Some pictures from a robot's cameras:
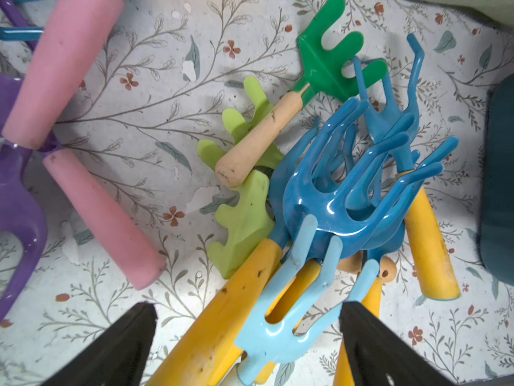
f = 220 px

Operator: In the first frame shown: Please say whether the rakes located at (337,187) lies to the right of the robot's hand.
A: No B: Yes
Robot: B: Yes
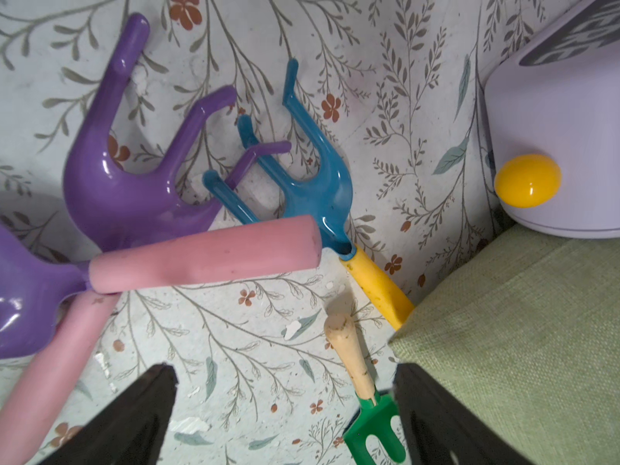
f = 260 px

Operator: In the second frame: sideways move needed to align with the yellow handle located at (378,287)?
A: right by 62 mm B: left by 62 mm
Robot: A: right by 62 mm
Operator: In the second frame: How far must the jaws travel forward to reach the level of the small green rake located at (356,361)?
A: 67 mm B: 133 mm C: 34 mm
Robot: A: 67 mm
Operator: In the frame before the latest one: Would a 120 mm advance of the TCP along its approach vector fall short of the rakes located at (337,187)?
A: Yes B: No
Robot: B: No
